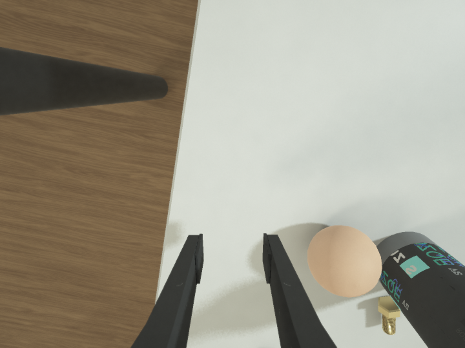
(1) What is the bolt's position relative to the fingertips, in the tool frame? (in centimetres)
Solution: Right by 13 cm; down by 9 cm; forward by 4 cm
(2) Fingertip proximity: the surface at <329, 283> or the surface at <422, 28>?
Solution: The surface at <329, 283>
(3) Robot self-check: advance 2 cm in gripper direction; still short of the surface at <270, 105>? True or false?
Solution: True
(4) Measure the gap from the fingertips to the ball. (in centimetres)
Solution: 7 cm
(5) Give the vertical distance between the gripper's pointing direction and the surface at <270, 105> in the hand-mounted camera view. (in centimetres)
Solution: Up by 7 cm
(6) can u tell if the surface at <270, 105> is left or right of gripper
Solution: Right
